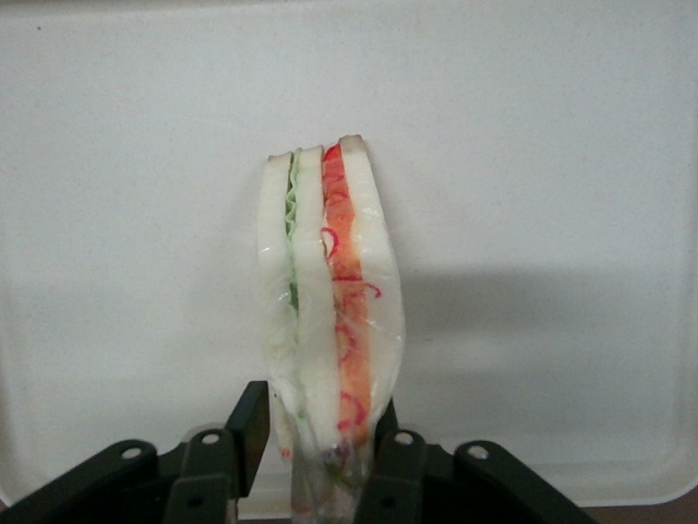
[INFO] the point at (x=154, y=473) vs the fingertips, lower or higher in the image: lower
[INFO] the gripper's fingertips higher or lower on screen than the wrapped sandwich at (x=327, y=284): lower
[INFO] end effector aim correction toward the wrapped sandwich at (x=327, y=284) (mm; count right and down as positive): [4, -50]
